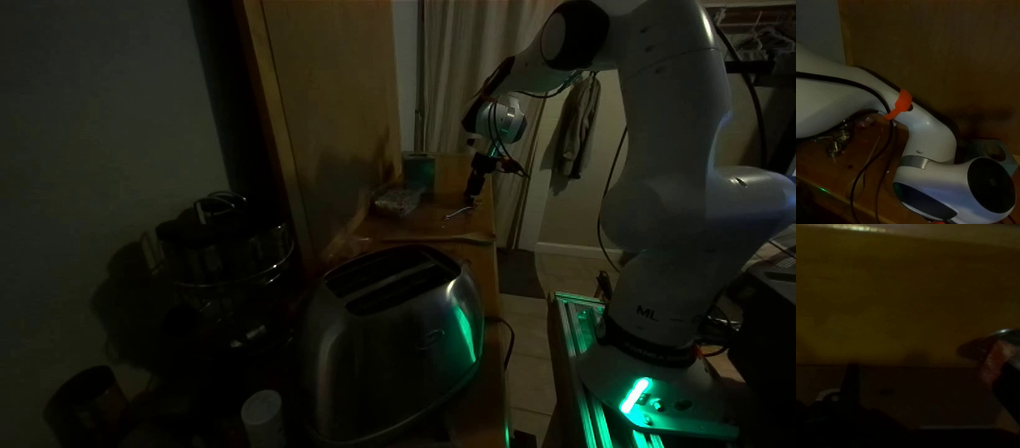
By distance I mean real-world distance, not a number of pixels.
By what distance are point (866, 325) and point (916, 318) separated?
0.095 ft

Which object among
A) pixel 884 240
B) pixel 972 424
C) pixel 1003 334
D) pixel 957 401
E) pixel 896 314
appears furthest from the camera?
pixel 972 424

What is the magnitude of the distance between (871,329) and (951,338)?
49 mm

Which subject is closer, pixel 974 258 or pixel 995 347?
pixel 974 258

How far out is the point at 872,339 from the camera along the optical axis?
147 millimetres

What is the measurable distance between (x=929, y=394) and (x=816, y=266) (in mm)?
120

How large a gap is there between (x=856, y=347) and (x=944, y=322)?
0.177 feet

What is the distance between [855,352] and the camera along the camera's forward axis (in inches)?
5.96

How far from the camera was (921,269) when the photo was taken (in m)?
0.126

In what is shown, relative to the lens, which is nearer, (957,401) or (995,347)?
(995,347)

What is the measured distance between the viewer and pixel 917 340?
154 millimetres

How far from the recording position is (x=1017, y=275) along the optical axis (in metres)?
0.138

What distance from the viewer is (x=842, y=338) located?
144mm

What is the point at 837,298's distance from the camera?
0.128m

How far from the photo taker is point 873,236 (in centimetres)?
11.3

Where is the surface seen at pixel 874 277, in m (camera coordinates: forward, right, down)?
(0.125, -0.017, -0.030)

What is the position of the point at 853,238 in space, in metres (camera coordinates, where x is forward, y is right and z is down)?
(0.112, -0.025, -0.044)

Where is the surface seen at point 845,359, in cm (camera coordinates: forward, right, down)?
(15.3, -3.9, 1.5)

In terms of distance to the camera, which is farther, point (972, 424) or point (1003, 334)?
point (972, 424)

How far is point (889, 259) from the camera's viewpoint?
12.0 cm

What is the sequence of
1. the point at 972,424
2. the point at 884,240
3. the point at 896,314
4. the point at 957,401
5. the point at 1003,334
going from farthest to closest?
the point at 972,424
the point at 957,401
the point at 1003,334
the point at 896,314
the point at 884,240

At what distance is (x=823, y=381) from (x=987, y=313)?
11.2 cm

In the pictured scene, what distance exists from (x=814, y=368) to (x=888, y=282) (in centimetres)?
7.4
